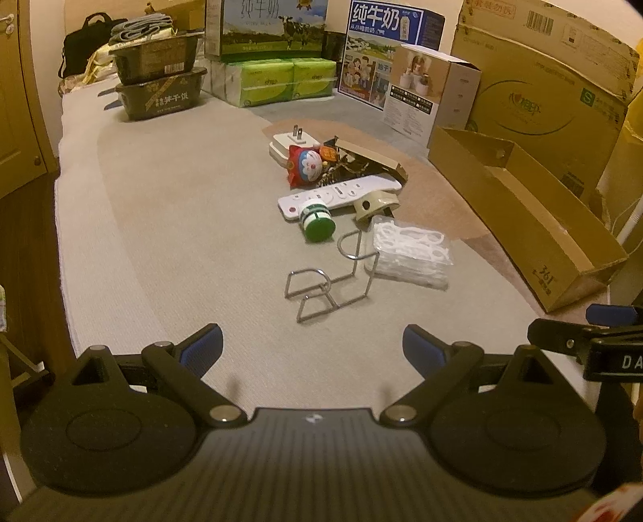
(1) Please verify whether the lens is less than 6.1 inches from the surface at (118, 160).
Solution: No.
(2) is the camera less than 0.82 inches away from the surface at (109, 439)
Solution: No.
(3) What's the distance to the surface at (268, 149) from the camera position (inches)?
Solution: I'd say 17.1 inches.
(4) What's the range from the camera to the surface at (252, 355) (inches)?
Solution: Approximately 8.2 inches.
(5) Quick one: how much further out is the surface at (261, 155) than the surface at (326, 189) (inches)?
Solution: It's 2.9 inches deeper.
